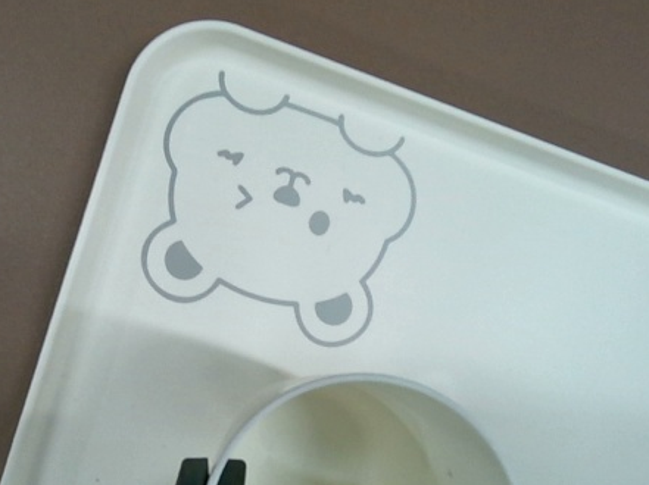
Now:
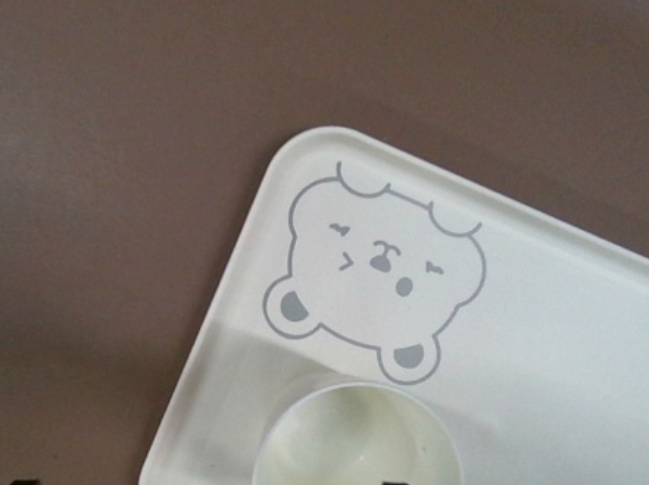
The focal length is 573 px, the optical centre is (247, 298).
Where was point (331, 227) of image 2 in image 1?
[220, 154]
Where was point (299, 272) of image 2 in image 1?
[185, 215]
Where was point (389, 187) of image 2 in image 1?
[287, 100]
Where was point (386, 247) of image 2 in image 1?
[291, 175]
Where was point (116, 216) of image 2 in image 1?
out of view
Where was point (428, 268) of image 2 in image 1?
[347, 197]
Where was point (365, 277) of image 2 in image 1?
[269, 214]
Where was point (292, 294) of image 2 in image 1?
[178, 245]
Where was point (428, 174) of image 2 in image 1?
[335, 76]
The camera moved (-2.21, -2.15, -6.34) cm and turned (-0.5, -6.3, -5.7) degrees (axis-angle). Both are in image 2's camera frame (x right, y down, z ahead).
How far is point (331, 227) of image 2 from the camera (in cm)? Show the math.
Same point in image 1: (220, 154)
Lens distortion: small
Corrected for the turn = (220, 154) rotated by (0.5, 6.3, 5.7) degrees = (298, 150)
Disparity in y = 150 − 227 = -77 px
Pixels from centre = 150 − 298 = -148 px
Depth = (focal length × move down − pixels from centre × move ahead) / disparity = (573 × (-2.15) − (-148) × (-6.34)) / (-77) = (-1231.95 − 938.32) / (-77) = -2170.27 / (-77) = 28.2 cm
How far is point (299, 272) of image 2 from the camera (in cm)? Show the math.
Same point in image 1: (185, 215)
Lens distortion: small
Corrected for the turn = (185, 215) rotated by (0.5, 6.3, 5.7) degrees = (257, 208)
Disparity in y = 208 − 272 = -64 px
Pixels from centre = 208 − 298 = -90 px
Depth = (focal length × move down − pixels from centre × move ahead) / disparity = (573 × (-2.15) − (-90) × (-6.34)) / (-64) = (-1231.95 − 570.6) / (-64) = -1802.55 / (-64) = 28.2 cm
